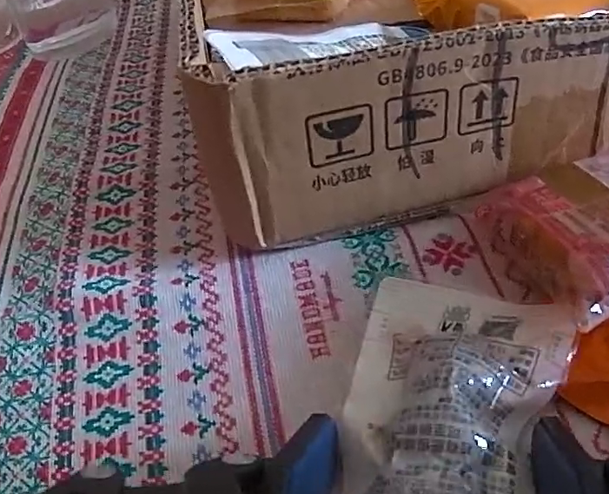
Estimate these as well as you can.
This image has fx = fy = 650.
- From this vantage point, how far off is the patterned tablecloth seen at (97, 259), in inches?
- 9.2 in
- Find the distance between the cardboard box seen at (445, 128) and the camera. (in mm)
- 201 mm
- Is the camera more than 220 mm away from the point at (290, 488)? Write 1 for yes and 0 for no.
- 0
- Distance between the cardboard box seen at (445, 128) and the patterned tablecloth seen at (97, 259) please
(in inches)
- 5.2 in
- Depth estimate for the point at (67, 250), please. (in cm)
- 23.7 cm
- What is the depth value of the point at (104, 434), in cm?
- 18.1 cm
